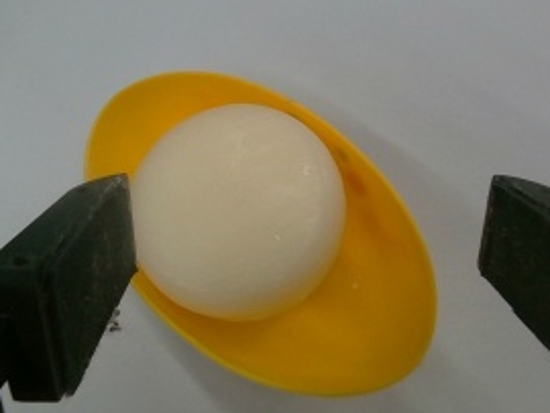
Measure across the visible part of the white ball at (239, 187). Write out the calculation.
Real span ≈ 6.4 cm
Endpoints: (239, 104), (239, 318)
Apparent span = 318 - 104 = 214 px
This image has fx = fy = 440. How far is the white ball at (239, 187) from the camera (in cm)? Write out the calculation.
Distance from the camera = focal length * real span / apparent span = 440 * 6.4 / 214 = 13.2 cm
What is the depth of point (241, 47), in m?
0.231
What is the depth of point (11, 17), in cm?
27.5
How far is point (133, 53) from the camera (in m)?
0.243
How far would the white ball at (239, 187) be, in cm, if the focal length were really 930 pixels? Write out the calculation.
Distance from the camera = focal length * real span / apparent span = 930 * 6.4 / 214 = 27.8 cm
